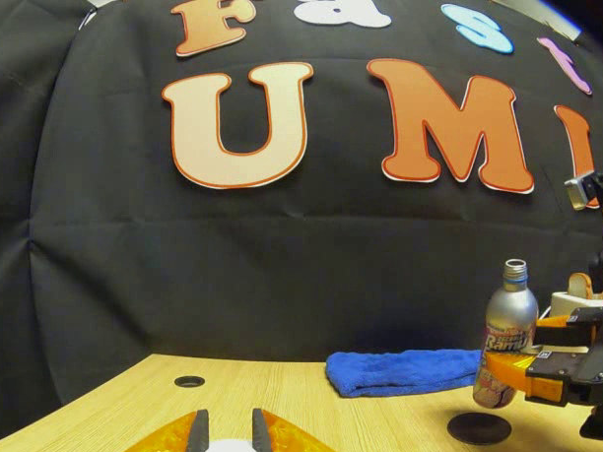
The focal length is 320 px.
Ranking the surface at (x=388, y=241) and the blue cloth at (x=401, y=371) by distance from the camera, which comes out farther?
the surface at (x=388, y=241)

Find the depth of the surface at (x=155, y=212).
59.4cm

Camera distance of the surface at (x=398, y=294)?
59.3cm

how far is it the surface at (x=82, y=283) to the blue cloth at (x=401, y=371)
67.5cm

